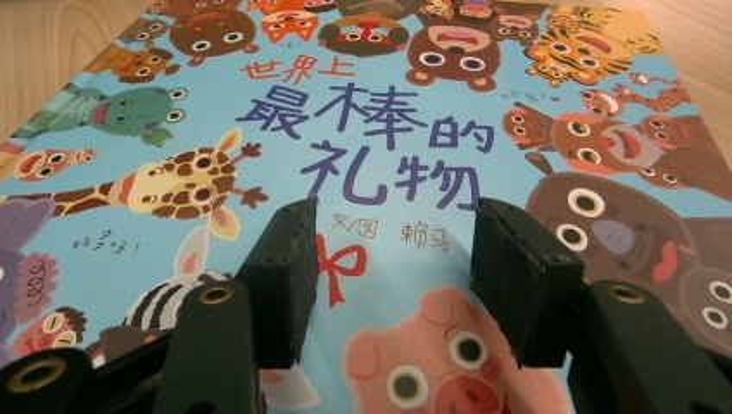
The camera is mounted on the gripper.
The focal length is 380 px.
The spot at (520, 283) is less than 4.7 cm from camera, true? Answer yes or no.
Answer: no
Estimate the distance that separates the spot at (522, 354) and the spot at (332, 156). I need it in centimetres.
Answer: 9.1 cm
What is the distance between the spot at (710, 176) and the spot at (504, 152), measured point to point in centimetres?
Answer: 7.0 cm
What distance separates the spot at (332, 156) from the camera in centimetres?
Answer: 13.7 cm
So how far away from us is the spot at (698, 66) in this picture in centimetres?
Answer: 20.4 cm
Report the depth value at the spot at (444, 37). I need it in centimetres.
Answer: 18.5 cm
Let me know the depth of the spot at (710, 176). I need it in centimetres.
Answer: 13.0 cm
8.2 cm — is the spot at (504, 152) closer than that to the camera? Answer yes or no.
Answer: no
